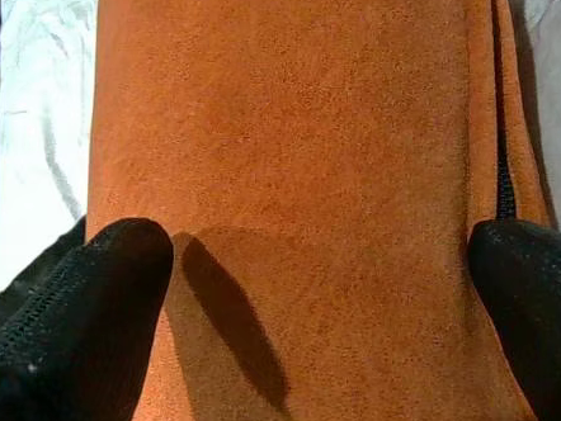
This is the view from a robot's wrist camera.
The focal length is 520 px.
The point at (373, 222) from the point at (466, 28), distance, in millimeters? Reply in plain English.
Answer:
The 3D distance between the point at (373, 222) and the point at (466, 28) comes to 56 millimeters.
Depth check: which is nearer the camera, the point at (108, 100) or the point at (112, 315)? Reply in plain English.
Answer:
Of the point at (108, 100) and the point at (112, 315), nearest the camera position is the point at (112, 315).
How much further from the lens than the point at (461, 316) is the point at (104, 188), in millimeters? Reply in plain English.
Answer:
The depth gap between the point at (461, 316) and the farther point at (104, 188) is 41 millimeters.
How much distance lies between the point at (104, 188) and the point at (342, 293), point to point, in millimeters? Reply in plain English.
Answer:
The point at (104, 188) and the point at (342, 293) sit about 74 millimeters from each other.
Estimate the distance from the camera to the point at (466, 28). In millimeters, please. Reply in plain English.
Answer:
The point at (466, 28) is at a depth of 122 millimeters.
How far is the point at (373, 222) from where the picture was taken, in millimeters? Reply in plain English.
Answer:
From the viewpoint of this photo, the point at (373, 222) is 104 millimeters away.
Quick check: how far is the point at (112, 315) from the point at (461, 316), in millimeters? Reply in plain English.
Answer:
The point at (461, 316) lies at a distance from the point at (112, 315) of about 64 millimeters.
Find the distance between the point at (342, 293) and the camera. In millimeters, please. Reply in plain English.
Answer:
The point at (342, 293) is at a depth of 102 millimeters.
